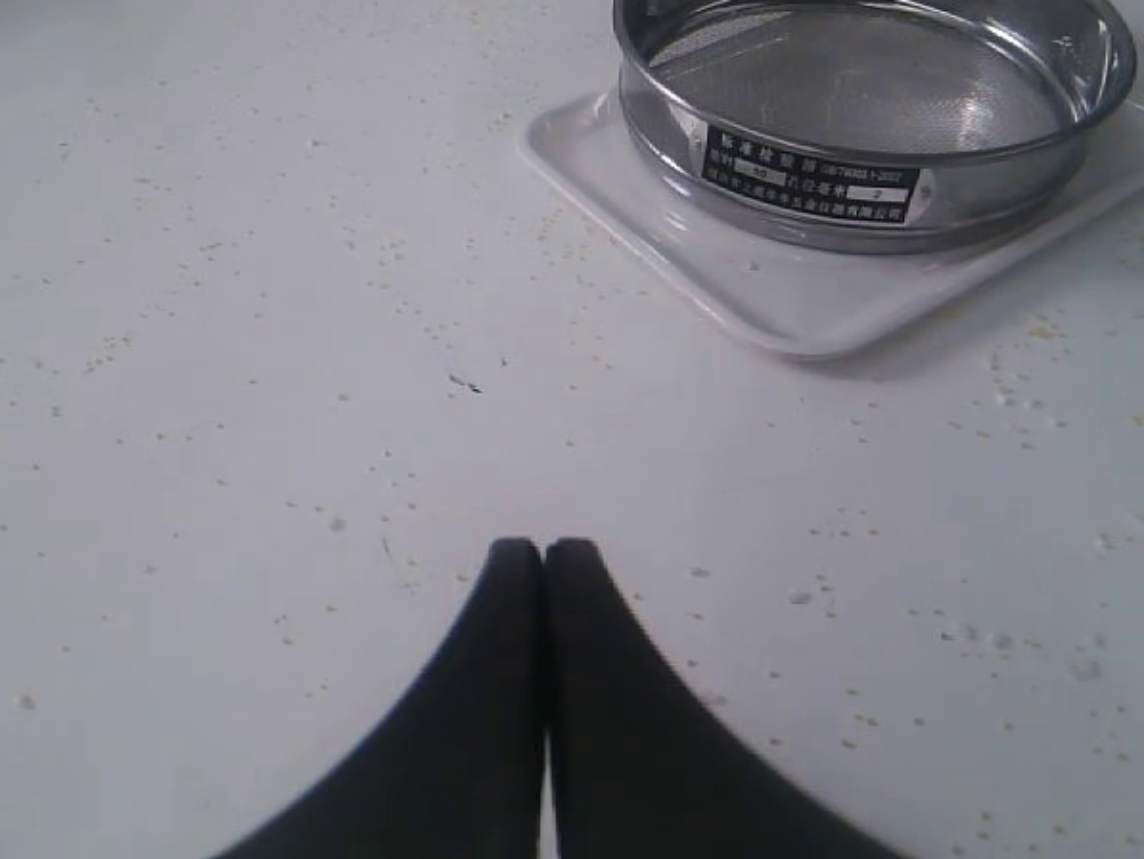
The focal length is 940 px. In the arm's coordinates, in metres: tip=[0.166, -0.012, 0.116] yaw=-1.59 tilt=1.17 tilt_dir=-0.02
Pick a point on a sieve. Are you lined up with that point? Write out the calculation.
Sieve: pixel (872, 83)
Going straight down, the gripper lands: below the picture
Error right in the picture ≈ 0.156 m
Error up in the picture ≈ 0.332 m
Picture right, in the arm's axes = (cos(yaw), sin(yaw)) = (cos(-1.59), sin(-1.59)) = (-0.019, -1.000)
Picture up, in the arm's axes = (-sin(yaw), cos(yaw)) = (1.000, -0.019)
Move = error right × picture right + error up × picture up = 0.156 × (-0.019, -1.000) + 0.332 × (1.000, -0.019) = (0.329, -0.162) m
Goal = tip + move = (0.166, -0.012) + (0.329, -0.162) = (0.495, -0.174) m
Length of the move = √(0.329² + (-0.162)²) = 0.367 m
Lined up (within 0.02 m)? 0.367 ≥ 0.02, so no
